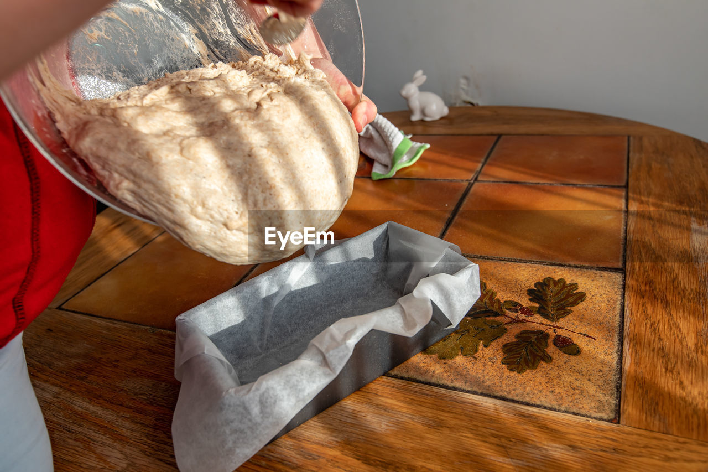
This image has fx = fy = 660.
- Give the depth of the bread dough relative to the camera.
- The camera is 424 millimeters from the bread dough.
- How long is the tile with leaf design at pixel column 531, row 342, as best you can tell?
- close to 190 millimeters
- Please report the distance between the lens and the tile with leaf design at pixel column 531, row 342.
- The depth is 528 millimeters.
